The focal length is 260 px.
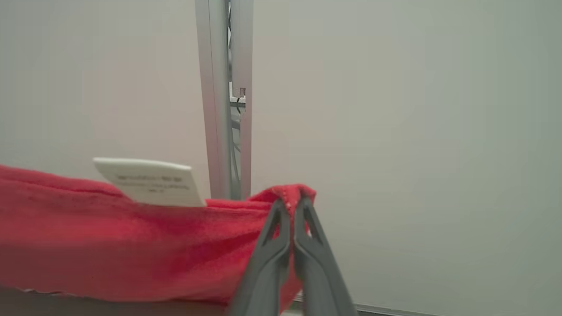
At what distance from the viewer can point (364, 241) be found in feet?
1.498

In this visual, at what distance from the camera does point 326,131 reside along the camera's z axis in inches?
15.79

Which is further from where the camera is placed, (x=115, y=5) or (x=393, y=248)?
(x=393, y=248)

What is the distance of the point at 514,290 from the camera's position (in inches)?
16.95

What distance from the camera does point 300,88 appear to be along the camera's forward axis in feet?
1.270

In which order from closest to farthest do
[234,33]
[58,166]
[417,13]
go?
[417,13] → [234,33] → [58,166]

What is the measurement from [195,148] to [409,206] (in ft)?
1.192

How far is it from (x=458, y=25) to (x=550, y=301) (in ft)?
1.682

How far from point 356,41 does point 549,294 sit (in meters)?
0.554

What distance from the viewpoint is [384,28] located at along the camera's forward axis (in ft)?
1.115

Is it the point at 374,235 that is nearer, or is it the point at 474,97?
the point at 474,97

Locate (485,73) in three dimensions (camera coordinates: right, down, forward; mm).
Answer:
(260, -108, 332)

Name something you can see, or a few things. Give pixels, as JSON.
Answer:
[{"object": "white tag", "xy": [149, 182]}, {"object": "red garment", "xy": [81, 245]}]

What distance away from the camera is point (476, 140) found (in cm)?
36.1

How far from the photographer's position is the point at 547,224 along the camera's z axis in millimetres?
378

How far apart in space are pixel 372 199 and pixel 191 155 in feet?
1.021

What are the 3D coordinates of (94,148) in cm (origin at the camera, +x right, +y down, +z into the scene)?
(-33.5, -1.6, 48.1)

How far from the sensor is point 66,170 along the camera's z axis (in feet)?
1.675
